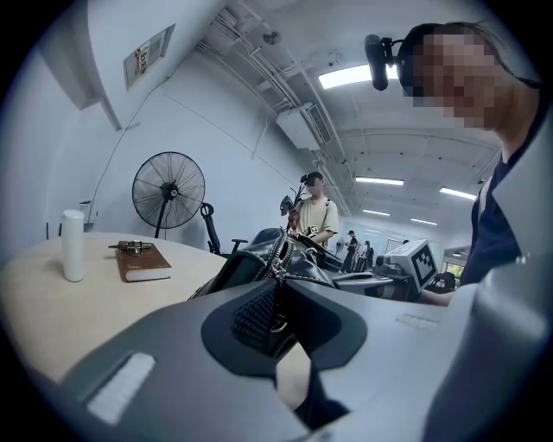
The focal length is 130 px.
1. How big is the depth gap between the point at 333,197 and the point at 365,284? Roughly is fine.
4.5 m.
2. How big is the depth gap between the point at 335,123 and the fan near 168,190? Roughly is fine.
1.2 m.
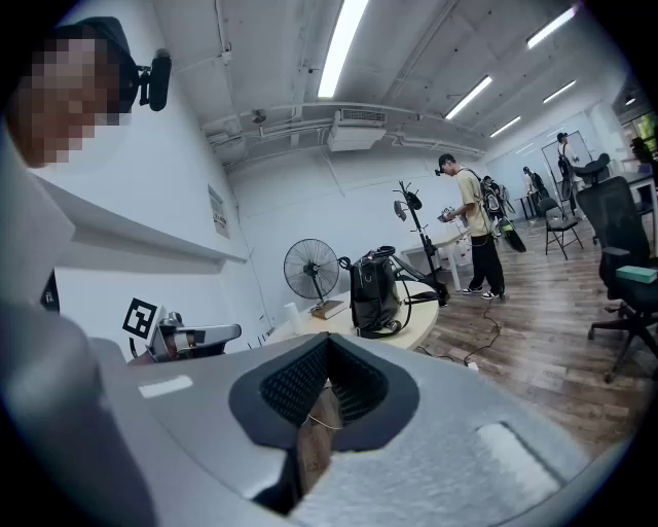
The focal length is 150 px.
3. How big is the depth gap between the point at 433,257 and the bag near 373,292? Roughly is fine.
2.4 m.
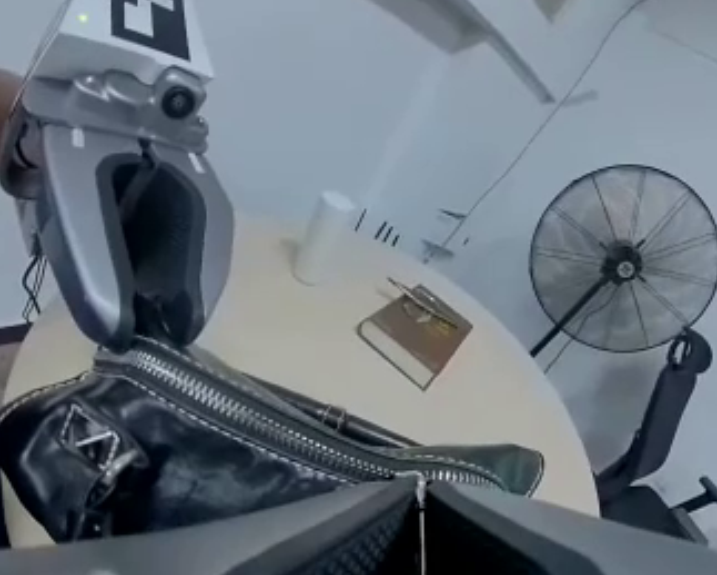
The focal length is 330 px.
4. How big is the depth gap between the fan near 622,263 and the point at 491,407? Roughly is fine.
0.4 m.
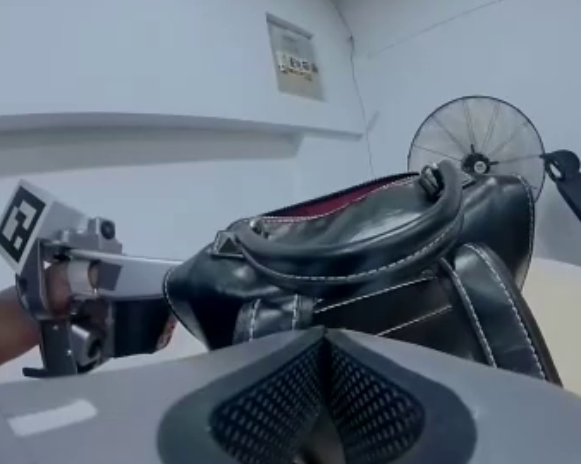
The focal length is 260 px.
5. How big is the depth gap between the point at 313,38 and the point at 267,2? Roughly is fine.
0.3 m.
